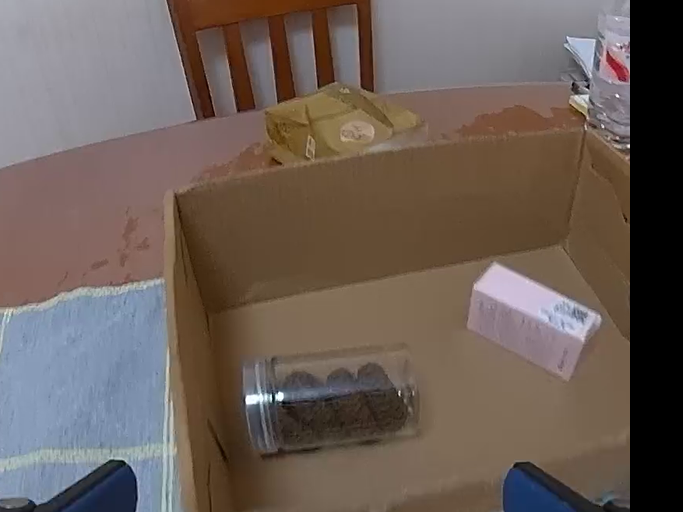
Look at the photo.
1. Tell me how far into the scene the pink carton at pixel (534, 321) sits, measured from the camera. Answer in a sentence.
The depth is 32.3 cm.
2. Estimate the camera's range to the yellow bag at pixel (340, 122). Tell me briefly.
About 47.5 cm.
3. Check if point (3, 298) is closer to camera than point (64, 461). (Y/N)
N
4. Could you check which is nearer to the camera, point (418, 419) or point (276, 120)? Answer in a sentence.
Point (418, 419) is nearer.
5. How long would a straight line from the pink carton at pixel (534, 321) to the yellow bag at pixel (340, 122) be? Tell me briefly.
Somewhere around 23.8 cm.
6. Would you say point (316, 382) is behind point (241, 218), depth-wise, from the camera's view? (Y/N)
N
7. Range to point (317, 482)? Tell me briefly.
Somewhere near 28.8 cm.
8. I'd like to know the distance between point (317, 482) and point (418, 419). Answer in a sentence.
It comes to 6.6 cm.
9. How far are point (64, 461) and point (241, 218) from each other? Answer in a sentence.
They're about 18.1 cm apart.
